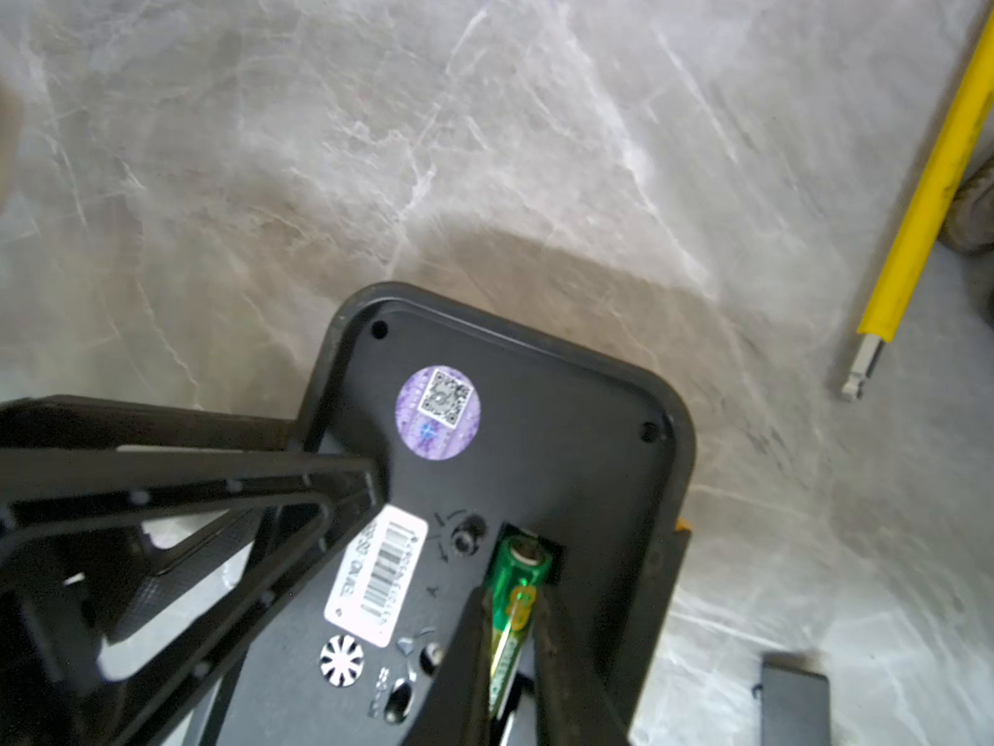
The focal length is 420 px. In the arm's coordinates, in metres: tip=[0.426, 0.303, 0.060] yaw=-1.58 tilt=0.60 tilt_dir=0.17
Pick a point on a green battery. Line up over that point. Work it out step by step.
Green battery: at (519, 567)
Spot straight below the gripper: (515, 598)
Error right in the picture ≈ 0.001 m
Error up in the picture ≈ 0.007 m
Picture right, in the arm's axes = (cos(yaw), sin(yaw)) = (cos(-1.58), sin(-1.58)) = (-0.009, -1.000)
Picture up, in the arm's axes = (-sin(yaw), cos(yaw)) = (1.000, -0.009)
Move = error right × picture right + error up × picture up = 0.001 × (-0.009, -1.000) + 0.007 × (1.000, -0.009) = (0.007, -0.001) m
Target = tip + move = (0.426, 0.303) + (0.007, -0.001) = (0.433, 0.302) m
Distance to move = √(0.007² + (-0.001)²) = 0.007 m
Lined up already (within 0.02 m)? 0.007 < 0.02, so yes
